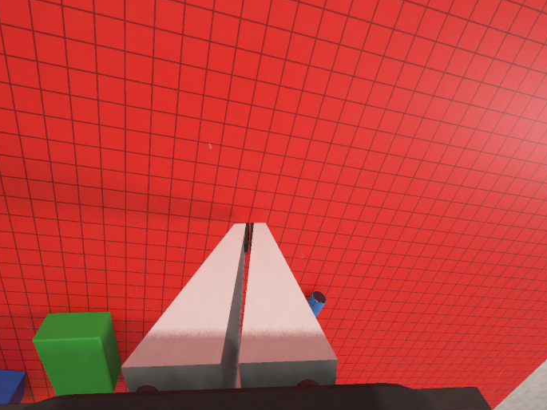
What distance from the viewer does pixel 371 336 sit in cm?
23.7

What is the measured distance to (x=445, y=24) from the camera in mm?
128

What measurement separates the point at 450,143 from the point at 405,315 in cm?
13.6

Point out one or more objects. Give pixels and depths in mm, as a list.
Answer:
- block (79,352): 173 mm

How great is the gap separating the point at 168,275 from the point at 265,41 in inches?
5.33

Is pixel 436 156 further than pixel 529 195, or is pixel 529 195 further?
pixel 529 195

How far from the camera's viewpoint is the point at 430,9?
0.124 m

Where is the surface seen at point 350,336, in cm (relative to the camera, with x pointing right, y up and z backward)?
(5.9, -10.1, -23.3)

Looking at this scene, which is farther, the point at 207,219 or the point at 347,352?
the point at 347,352

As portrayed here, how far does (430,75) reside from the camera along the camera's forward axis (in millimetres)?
138

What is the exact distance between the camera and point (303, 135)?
0.145 meters

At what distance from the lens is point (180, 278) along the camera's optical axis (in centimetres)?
18.0

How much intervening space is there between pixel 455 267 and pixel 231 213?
160 millimetres

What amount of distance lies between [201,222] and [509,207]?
18.7cm

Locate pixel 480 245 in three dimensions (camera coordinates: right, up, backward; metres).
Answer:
(0.137, -0.027, -0.201)

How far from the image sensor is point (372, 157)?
0.156 meters

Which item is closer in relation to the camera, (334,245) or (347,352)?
(334,245)

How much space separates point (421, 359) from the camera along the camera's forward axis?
26.5cm
